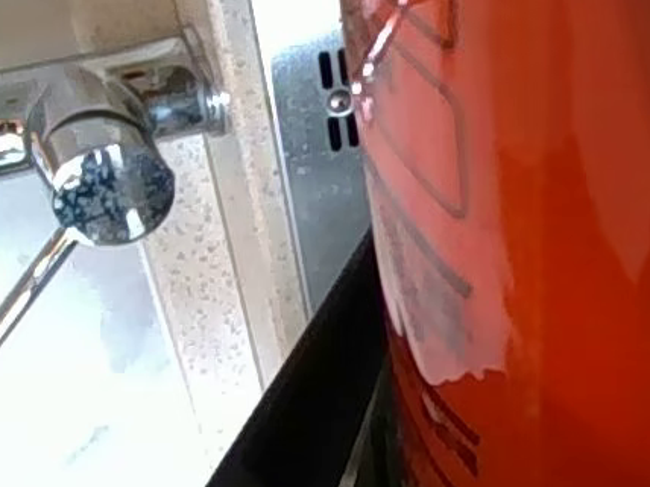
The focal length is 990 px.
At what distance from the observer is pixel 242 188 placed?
50.4cm

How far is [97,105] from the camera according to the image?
1.450ft

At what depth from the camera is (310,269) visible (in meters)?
0.51

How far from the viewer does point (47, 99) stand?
0.45 m

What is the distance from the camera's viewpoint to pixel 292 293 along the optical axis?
20.39 inches

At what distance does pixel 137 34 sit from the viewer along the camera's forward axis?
499 mm

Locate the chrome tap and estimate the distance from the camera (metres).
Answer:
(91,150), 0.424 metres

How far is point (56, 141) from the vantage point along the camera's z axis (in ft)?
1.42

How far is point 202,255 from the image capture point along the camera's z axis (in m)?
0.56
